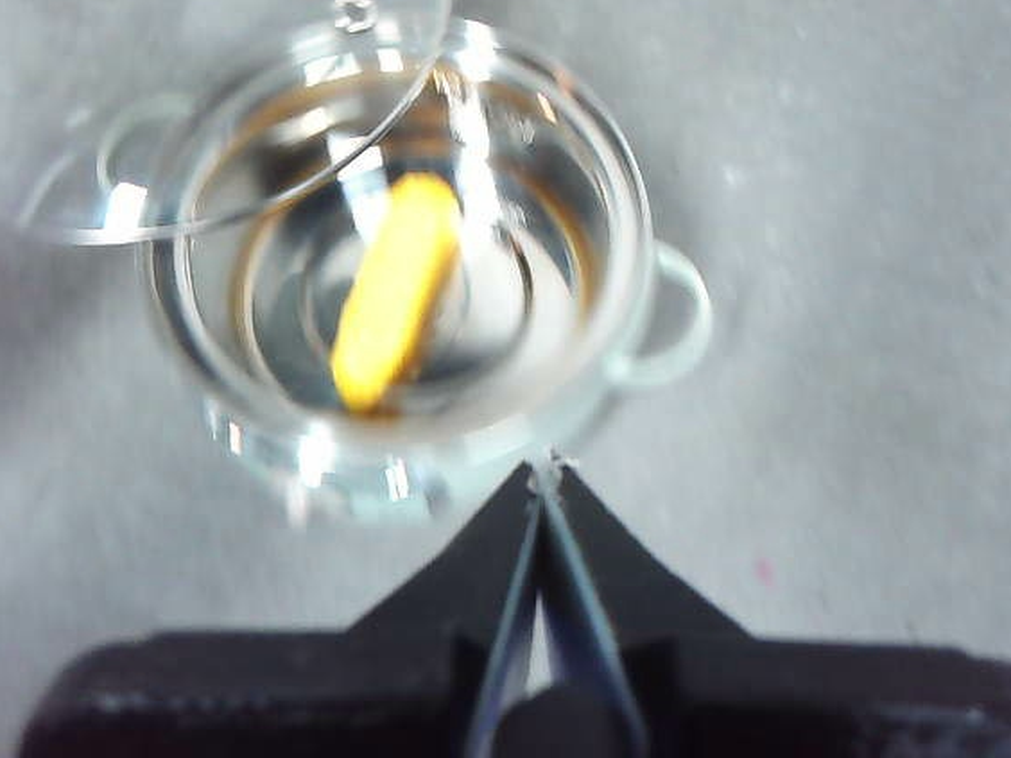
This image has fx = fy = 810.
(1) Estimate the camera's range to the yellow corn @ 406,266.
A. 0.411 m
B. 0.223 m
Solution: A.
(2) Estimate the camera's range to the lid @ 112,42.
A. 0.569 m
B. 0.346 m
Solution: A.
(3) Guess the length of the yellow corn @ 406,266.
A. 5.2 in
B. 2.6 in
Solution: A.
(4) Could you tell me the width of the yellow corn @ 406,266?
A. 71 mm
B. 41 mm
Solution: B.
